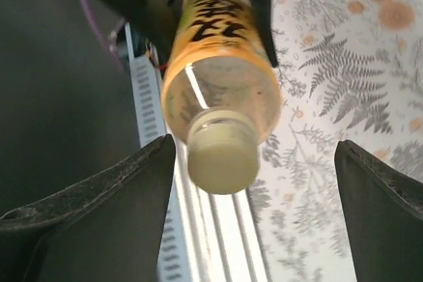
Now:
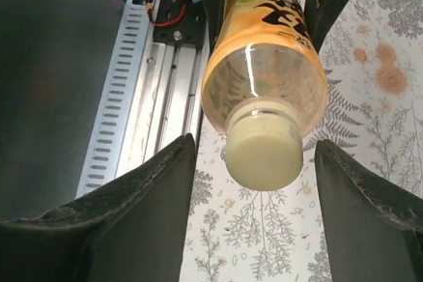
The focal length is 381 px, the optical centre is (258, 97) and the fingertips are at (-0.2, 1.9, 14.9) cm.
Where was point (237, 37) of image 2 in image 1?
[173, 65]
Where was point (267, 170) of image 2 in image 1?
[224, 174]
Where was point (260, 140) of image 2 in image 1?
[211, 149]
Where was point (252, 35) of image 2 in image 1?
[182, 59]
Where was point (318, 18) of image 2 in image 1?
[255, 8]
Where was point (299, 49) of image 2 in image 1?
[226, 53]
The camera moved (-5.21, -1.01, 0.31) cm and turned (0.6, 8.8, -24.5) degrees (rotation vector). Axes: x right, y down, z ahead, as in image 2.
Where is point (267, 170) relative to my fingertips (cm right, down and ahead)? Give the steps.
Match in image 1: (224, 174)
Lens distortion: small
Corrected for the turn = (224, 174) rotated by (-0.6, -8.8, 24.5) degrees = (134, 146)
Shift in x = 134 − 267 = -133 px
Pixels from centre = 134 − 258 = -124 px
Depth = (focal length × move right − pixels from centre × move ahead) ÷ shift = (381 × (-5.21) − (-124) × 0.31) ÷ (-133) = (-1985.01 − (-38.44)) ÷ (-133) = -1946.57 ÷ (-133) = 14.6 cm
Right of the camera = (x − centre x) × depth ÷ focal length = (267 − 258) × 14.6 ÷ 381 = 0.3 cm
Down from the camera = (y − centre y) × depth ÷ focal length = (170 − 97) × 14.6 ÷ 381 = 2.8 cm
Offset = (right, down, depth) − fingertips = (0.3, 2.8, 14.6) − (-0.2, 1.9, 14.9) = (0.5, 0.9, -0.3) cm
Between the fingers? yes
